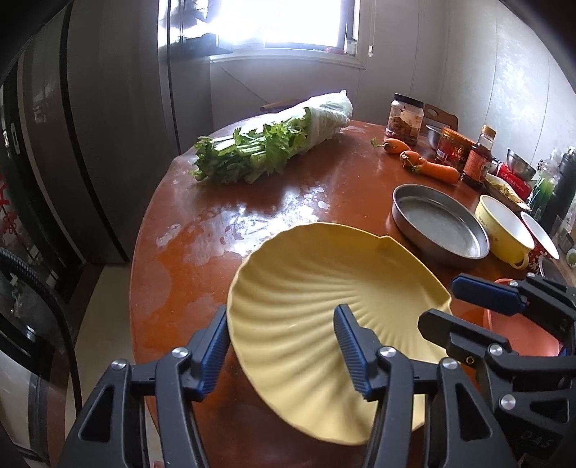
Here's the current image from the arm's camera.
[request] does the camera sit more than 100 centimeters from the spot at <398, 118>
[reply] No.
[request] How far into the scene is the spot at <170, 170>, counting from the camera?
[reply] 29.0 centimeters, roughly.
[request] what is distance of the spot at <233, 106> to the camera
[reply] It's about 107.6 centimeters away.
